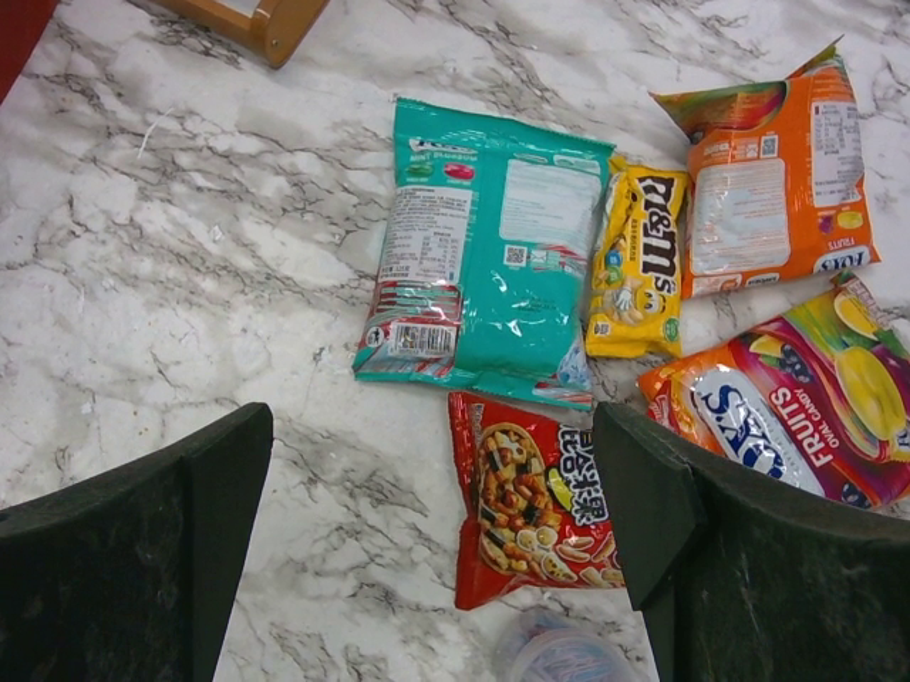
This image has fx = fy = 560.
- Align with the teal packet: left or right?
- Right.
- How far in the gripper's pointing direction does the teal packet lie beyond the fingertips?
- 6.0in.
